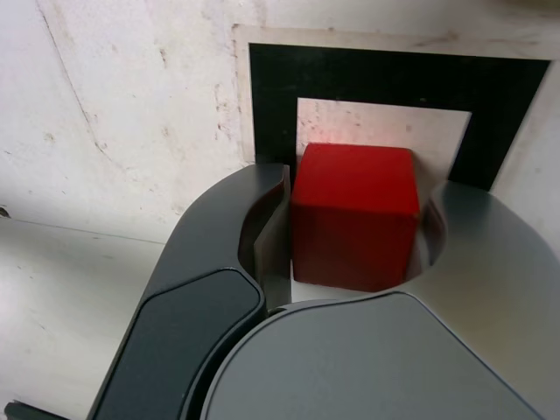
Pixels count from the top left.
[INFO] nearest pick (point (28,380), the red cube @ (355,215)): the red cube @ (355,215)
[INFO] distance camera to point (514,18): 9.9 cm
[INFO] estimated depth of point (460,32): 10.3 cm
